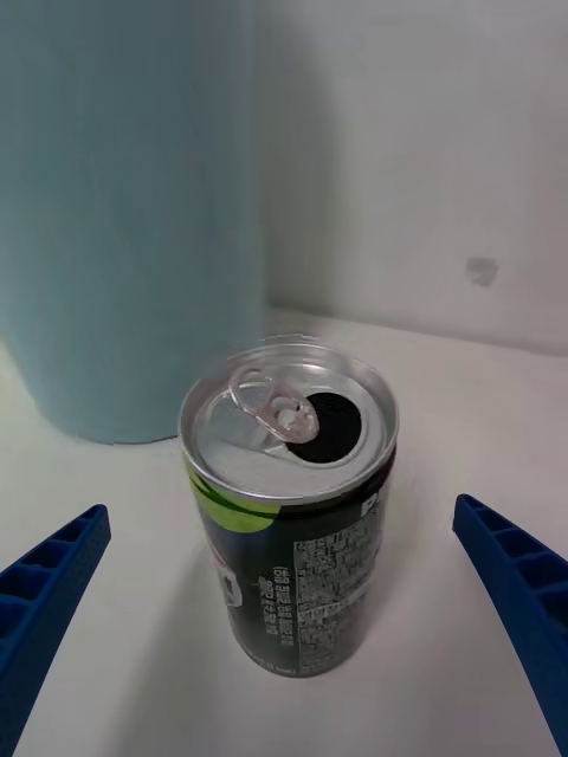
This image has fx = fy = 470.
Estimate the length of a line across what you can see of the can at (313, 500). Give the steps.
Actual size ≈ 4.6 cm
Edge pixels: (207, 531), (390, 479)
Apparent size = √((390 - 207)² + (531 - 479)²) = 190 px
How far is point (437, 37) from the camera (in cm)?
21.5
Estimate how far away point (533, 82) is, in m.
0.212
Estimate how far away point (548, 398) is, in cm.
25.8
